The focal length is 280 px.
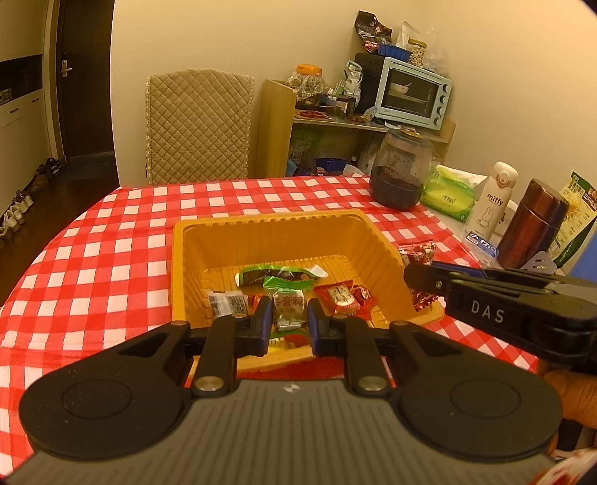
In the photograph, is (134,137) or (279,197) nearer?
(279,197)

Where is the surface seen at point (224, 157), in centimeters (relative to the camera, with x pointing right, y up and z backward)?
(-28.4, 33.3, -112.5)

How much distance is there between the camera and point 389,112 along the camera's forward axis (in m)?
1.16

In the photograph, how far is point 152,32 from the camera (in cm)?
88.1

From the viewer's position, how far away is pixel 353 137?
1496 millimetres

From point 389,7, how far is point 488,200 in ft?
4.41

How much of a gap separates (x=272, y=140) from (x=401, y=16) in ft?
3.63

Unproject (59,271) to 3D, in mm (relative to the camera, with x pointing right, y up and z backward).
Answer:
(-349, -54, -309)

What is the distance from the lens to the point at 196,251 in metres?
0.35

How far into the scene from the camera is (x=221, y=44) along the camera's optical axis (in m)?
1.03

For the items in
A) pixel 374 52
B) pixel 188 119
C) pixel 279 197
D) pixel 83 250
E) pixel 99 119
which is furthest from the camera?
pixel 99 119

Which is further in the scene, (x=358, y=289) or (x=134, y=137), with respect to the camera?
(x=134, y=137)

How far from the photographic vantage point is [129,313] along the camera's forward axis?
0.29 metres

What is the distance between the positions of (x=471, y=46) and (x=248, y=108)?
3.860 ft

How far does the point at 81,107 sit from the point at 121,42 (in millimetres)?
1923

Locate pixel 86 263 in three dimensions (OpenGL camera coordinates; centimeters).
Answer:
(-31.1, -4.1, -33.7)

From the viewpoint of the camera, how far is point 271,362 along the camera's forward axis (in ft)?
0.68

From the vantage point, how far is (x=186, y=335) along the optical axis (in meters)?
0.09

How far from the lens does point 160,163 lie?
3.366ft

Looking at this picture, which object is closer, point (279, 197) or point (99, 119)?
point (279, 197)

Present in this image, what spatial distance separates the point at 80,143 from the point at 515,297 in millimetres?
3407

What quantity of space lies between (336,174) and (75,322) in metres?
1.26

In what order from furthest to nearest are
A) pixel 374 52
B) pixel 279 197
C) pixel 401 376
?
1. pixel 374 52
2. pixel 279 197
3. pixel 401 376
